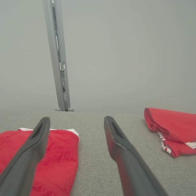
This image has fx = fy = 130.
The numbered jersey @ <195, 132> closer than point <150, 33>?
yes
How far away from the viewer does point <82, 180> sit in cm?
21.8
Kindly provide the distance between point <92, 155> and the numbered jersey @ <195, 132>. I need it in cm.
24.0
